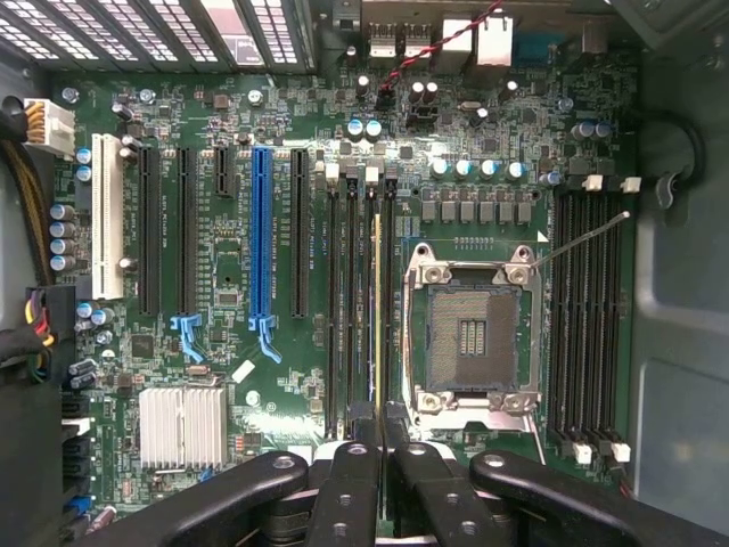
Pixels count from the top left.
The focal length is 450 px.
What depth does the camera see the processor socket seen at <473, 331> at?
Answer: 24.8 cm.
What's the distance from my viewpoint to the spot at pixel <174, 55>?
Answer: 22.3 cm.
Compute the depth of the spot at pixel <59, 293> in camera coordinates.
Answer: 23.1 cm.
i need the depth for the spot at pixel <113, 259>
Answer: 23.6 cm.
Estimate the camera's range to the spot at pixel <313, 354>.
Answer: 24.9 cm.
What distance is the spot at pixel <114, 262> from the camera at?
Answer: 23.7 cm.
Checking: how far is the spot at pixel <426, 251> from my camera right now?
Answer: 24.7 cm.
